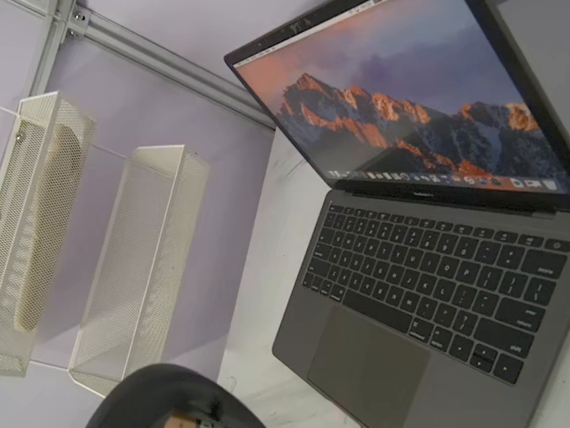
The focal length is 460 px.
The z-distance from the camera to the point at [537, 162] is 36.5 cm.
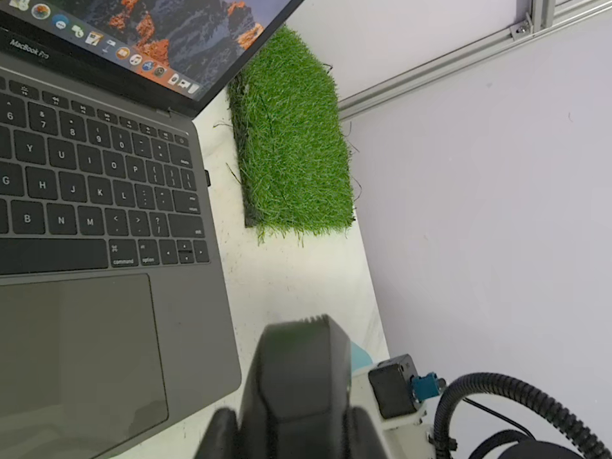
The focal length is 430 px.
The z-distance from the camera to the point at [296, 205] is 52.2 cm.
